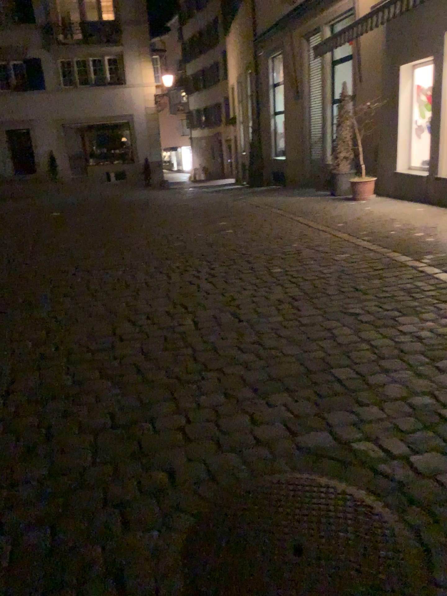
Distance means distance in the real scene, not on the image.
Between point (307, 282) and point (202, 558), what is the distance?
3047 millimetres

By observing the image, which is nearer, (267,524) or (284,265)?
(267,524)

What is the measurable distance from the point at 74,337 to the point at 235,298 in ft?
4.35

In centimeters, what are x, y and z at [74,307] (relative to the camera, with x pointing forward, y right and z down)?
(400, -120, 13)

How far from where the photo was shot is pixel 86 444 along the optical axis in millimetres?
2168

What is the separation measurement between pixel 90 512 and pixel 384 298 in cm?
275

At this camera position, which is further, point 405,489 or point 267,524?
point 405,489

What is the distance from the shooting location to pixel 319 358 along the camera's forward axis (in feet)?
9.41

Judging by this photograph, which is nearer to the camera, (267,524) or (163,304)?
(267,524)

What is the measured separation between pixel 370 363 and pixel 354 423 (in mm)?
644

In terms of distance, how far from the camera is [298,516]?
66.9 inches

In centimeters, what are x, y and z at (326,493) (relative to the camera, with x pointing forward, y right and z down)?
(180, 38, 74)

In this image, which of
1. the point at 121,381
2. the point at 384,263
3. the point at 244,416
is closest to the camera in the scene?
the point at 244,416

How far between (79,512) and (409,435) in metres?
1.38

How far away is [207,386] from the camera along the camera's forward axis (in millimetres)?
2613

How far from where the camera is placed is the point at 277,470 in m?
1.93

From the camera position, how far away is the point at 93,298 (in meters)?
4.22

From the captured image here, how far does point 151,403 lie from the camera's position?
249 cm

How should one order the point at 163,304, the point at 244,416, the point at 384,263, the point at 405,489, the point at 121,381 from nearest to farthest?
1. the point at 405,489
2. the point at 244,416
3. the point at 121,381
4. the point at 163,304
5. the point at 384,263

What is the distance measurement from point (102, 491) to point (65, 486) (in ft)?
0.51

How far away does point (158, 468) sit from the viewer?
198cm

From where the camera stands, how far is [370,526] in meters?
1.63

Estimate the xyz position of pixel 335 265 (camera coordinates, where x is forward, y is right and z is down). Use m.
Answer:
(4.82, 1.10, -0.25)
